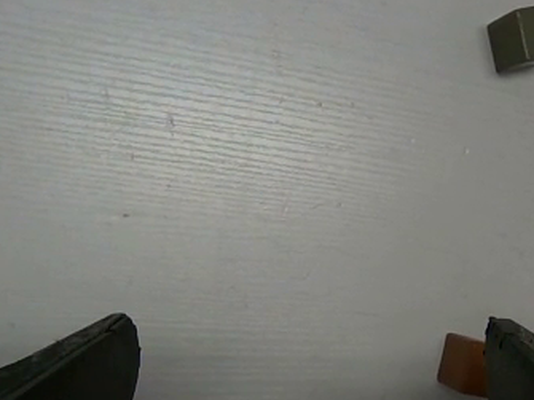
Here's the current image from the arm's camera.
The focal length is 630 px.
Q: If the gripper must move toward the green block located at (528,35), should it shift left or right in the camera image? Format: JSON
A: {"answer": "right"}
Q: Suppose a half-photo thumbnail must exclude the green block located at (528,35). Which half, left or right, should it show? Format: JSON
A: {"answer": "left"}
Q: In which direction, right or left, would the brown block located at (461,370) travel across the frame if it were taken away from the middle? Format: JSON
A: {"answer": "right"}
